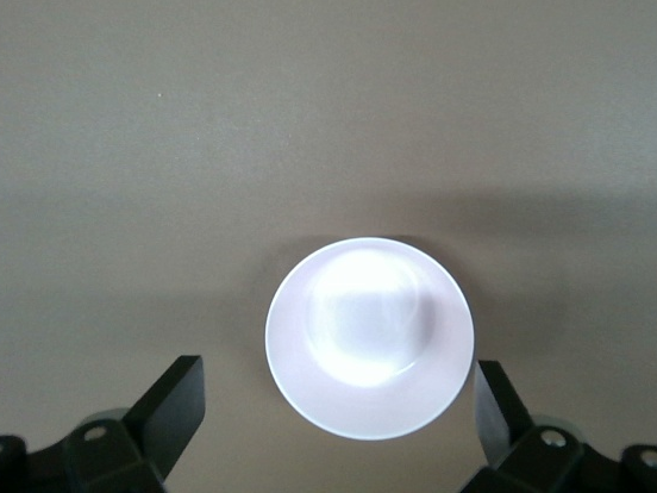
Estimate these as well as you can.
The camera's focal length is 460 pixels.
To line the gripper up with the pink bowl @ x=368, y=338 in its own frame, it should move 1.0 cm right and 3.4 cm down.
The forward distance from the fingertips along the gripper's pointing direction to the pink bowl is 13.9 cm.
